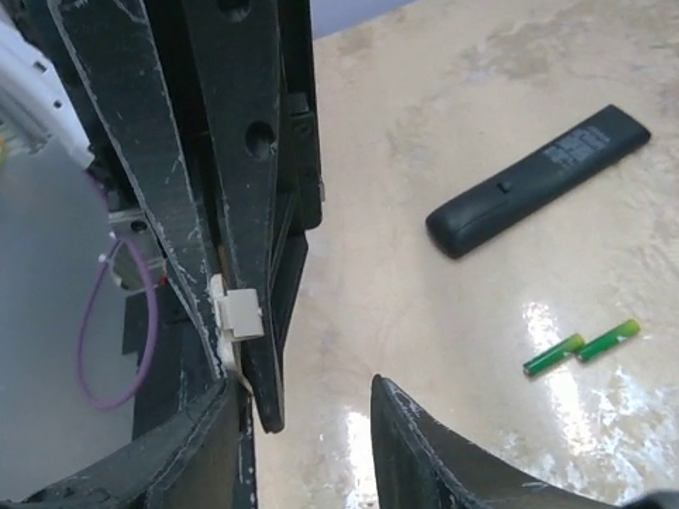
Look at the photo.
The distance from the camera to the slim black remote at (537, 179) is 439 mm.
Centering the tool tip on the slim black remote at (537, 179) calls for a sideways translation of 183 mm right.
